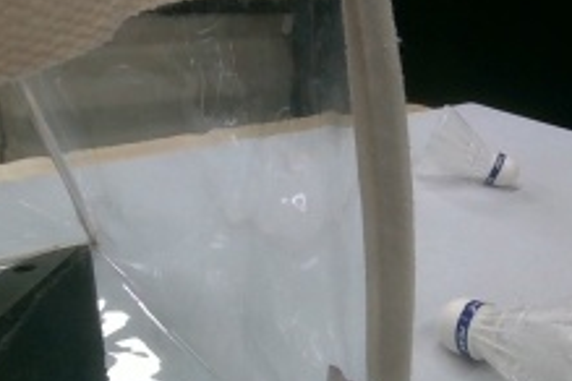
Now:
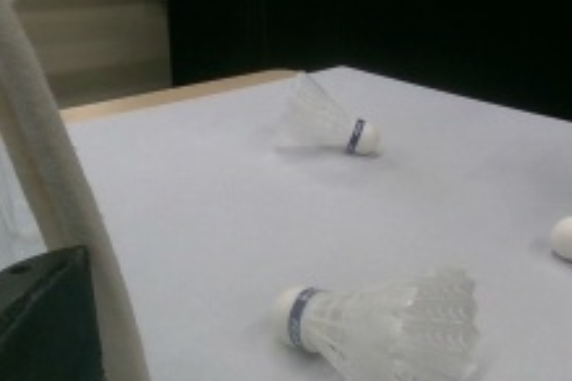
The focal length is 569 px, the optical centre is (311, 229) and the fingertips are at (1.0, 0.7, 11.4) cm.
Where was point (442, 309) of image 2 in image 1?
out of view
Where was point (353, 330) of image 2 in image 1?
[528, 338]
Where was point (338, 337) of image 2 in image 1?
[511, 345]
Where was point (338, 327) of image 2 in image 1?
[510, 335]
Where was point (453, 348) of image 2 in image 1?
out of view
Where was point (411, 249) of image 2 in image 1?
[558, 277]
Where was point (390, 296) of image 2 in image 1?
[567, 308]
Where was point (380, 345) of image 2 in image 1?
[559, 352]
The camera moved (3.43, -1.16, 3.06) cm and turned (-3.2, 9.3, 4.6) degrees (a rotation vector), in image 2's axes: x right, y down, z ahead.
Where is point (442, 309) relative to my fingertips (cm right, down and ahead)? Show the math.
Match in image 1: out of view, so can't triangulate
Depth ≈ 22.5 cm
Right of the camera = (x − centre x) × depth ÷ focal length = (442 − 311) × 22.5 ÷ 569 = 5.2 cm
Down from the camera = (y − centre y) × depth ÷ focal length = (309 − 229) × 22.5 ÷ 569 = 3.2 cm
Offset = (right, down, depth) − fingertips = (5.2, 3.2, 22.5) − (1.0, 0.7, 11.4) = (4.2, 2.5, 11.1) cm
Between the fingers? no
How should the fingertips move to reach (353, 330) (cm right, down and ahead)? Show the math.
Match in image 1: (528, 338)
Lens distortion: small
Without the rotation = (528, 338) rotated by (3.2, -9.3, -4.6) degrees = (433, 288)
Parallax in x = 433 − 353 = 80 px
Pixels from centre = 433 − 311 = 122 px
Depth = (focal length × move right − pixels from centre × move ahead) ÷ parallax = (569 × 3.43 − 122 × 3.06) ÷ 80 = (1951.67 − 373.32) ÷ 80 = 1578.35 ÷ 80 = 19.7 cm
Right of the camera = (x − centre x) × depth ÷ focal length = (353 − 311) × 19.7 ÷ 569 = 1.5 cm
Down from the camera = (y − centre y) × depth ÷ focal length = (330 − 229) × 19.7 ÷ 569 = 3.5 cm
Offset = (right, down, depth) − fingertips = (1.5, 3.5, 19.7) − (1.0, 0.7, 11.4) = (0.5, 2.8, 8.3) cm
Between the fingers? no
